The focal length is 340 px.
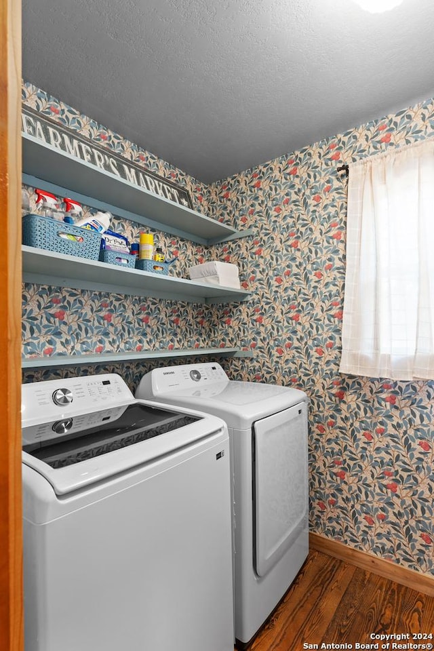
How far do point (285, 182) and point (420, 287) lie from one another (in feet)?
3.70

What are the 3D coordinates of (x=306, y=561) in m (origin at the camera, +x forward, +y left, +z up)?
(2.05, -0.54, -1.40)

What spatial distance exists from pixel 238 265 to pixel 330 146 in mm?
969

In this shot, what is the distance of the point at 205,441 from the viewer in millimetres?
1280

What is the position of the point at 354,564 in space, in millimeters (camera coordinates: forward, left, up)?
(2002, -804, -1393)

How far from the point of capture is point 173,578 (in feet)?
3.65

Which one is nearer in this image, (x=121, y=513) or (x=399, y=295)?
(x=121, y=513)

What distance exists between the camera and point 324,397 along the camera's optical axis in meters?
2.14

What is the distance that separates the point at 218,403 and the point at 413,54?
70.5 inches

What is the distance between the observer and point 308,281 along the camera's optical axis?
222cm

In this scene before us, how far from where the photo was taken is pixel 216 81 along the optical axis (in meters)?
1.67

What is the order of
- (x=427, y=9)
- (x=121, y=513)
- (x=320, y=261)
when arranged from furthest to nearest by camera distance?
(x=320, y=261) → (x=427, y=9) → (x=121, y=513)

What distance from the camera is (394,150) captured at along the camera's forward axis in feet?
6.15

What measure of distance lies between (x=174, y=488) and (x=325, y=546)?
151cm

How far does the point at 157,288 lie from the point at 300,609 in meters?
1.89

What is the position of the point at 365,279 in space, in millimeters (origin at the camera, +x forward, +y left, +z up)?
(1956, -848, 265)

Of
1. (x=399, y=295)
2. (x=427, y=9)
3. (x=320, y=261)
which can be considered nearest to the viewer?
(x=427, y=9)

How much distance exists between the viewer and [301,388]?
2230mm

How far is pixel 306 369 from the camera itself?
2.22 meters

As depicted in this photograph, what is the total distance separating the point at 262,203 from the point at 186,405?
1.53 metres

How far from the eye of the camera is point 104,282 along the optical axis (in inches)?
76.5

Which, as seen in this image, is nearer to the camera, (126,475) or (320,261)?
(126,475)

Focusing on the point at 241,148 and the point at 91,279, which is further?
the point at 241,148
